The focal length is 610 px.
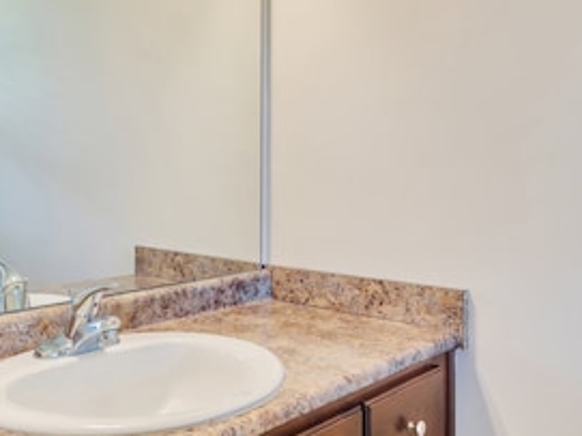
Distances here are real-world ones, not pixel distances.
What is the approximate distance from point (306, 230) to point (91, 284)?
521 millimetres

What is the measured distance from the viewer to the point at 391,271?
1404mm

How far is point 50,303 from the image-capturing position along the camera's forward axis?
1.26 meters

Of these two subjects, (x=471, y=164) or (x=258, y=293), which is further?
(x=258, y=293)

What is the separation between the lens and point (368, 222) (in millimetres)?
1434

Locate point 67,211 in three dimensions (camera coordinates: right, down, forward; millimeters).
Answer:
(-489, -21, 1367)

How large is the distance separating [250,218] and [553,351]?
0.80 metres

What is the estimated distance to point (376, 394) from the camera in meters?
1.13

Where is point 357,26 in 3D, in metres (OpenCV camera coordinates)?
(0.16, -0.46, 1.41)

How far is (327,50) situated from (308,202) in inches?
15.2

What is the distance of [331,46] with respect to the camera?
1.46m

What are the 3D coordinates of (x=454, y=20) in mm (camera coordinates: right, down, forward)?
(352, -426, 1248)

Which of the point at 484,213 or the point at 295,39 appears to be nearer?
the point at 484,213

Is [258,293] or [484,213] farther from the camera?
[258,293]

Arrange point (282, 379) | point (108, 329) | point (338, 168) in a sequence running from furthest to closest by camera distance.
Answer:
point (338, 168) > point (108, 329) > point (282, 379)

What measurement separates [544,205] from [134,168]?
954mm

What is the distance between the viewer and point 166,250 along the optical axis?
1558mm

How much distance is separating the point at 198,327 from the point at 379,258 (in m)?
0.44

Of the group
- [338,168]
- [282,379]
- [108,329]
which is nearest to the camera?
[282,379]

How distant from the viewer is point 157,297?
1394 mm

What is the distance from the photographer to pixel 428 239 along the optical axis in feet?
4.38

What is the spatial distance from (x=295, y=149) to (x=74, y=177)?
53 cm

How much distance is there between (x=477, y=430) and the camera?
51.7 inches
